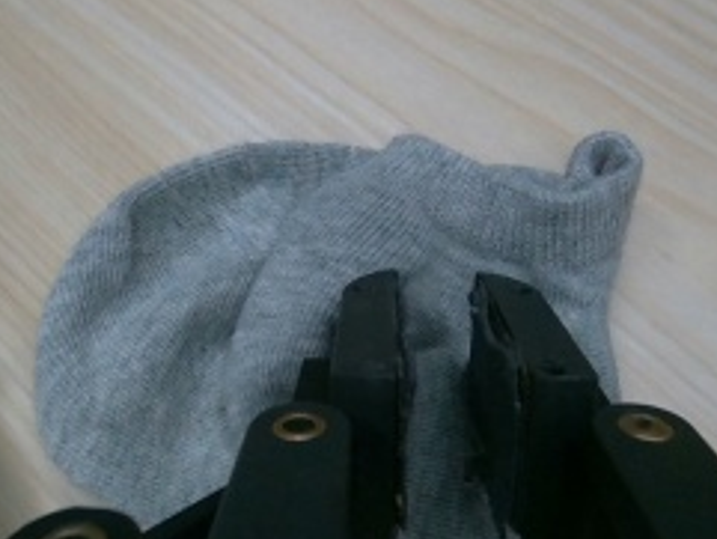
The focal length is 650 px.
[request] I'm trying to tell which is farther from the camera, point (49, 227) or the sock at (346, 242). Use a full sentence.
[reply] Between point (49, 227) and the sock at (346, 242), the greater distance from the camera belongs to point (49, 227).
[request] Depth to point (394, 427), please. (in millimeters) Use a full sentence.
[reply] The z-distance from the camera to point (394, 427) is 72 mm.
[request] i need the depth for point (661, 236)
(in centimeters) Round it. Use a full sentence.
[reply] Point (661, 236) sits 13 cm from the camera.
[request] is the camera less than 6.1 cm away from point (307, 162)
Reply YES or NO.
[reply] NO
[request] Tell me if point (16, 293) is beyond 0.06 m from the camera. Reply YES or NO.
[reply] YES
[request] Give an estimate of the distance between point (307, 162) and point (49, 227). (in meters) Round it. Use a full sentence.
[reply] The segment joining point (307, 162) and point (49, 227) has a length of 0.06 m.
